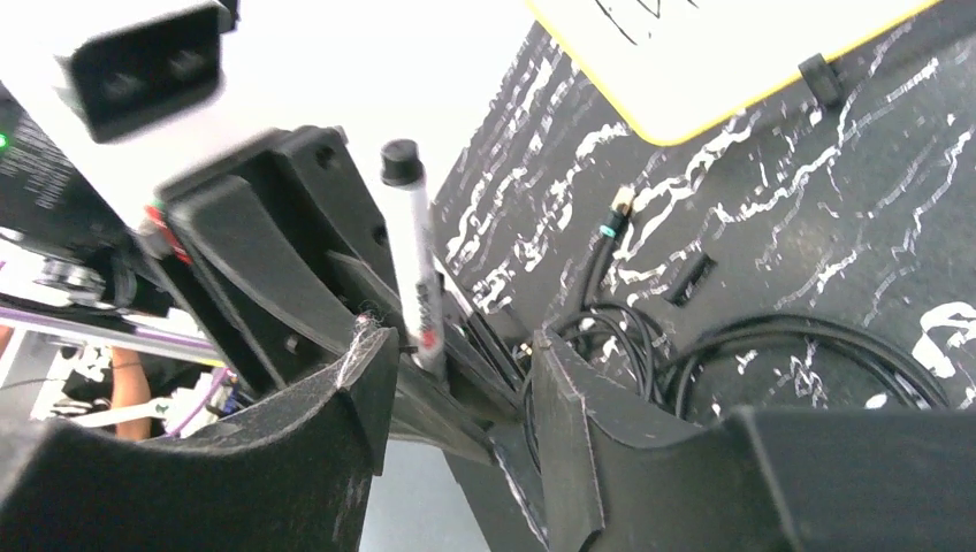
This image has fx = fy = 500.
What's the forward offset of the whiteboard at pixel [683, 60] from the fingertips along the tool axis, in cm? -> Roughly 24.1 centimetres
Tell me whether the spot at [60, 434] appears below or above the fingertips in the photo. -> Below
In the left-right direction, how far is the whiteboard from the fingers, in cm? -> Right by 14.0 centimetres
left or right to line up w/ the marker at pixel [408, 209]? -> Left
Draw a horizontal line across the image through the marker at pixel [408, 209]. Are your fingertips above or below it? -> Below
